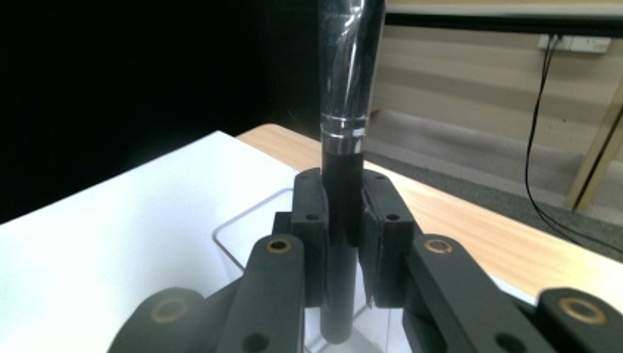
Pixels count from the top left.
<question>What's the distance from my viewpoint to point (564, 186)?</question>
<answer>124.4 centimeters</answer>
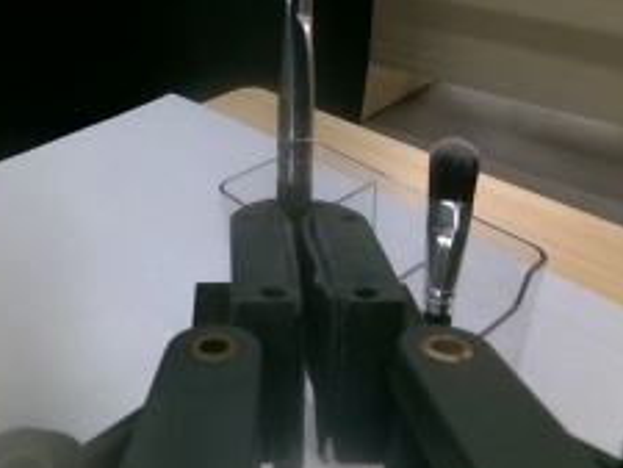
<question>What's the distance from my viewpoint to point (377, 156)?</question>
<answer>52.7 centimeters</answer>
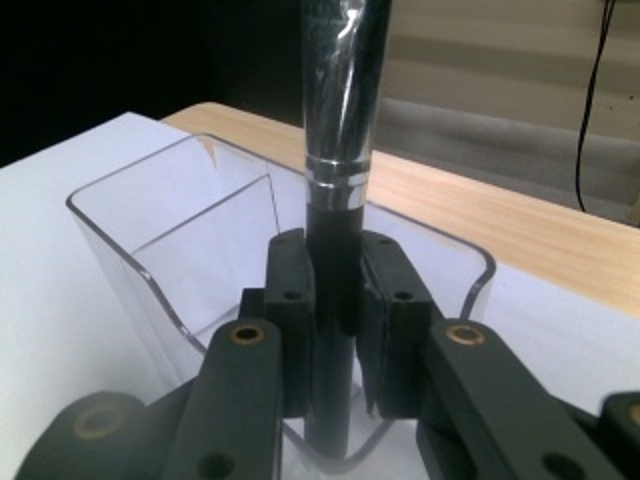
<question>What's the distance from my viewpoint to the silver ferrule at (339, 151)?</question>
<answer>7.1 centimeters</answer>
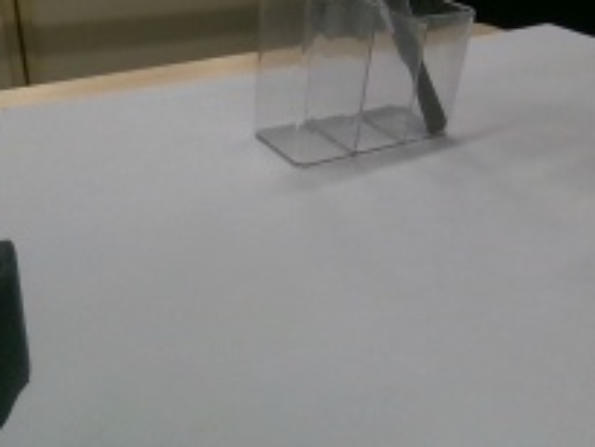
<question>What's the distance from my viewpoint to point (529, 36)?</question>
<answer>68.0 centimeters</answer>
